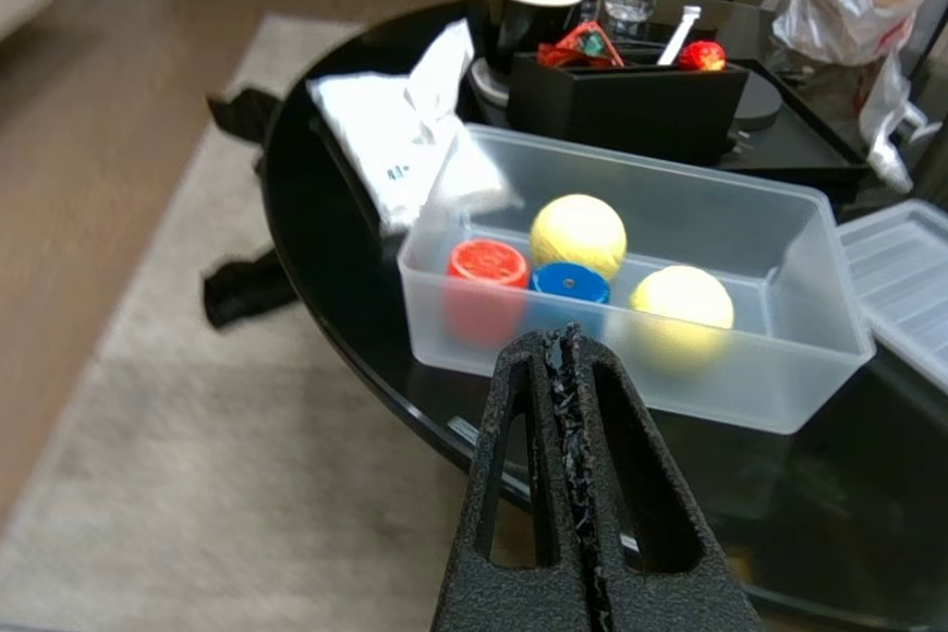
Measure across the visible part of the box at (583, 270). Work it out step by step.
Physical span ~ 25.3 cm
Edges: (408, 237), (864, 325)
Apparent span = sqrt((864 - 408)**2 + (325 - 237)**2) = 464 px
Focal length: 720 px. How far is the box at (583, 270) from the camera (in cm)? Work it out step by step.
Distance = focal length * physical span / apparent span = 720 * 25.3 / 464 = 39.3 cm
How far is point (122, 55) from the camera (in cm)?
158.9
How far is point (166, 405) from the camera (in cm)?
90.9
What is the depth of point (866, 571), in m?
0.364
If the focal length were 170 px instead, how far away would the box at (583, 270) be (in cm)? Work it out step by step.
Distance = focal length * physical span / apparent span = 170 * 25.3 / 464 = 9.3 cm
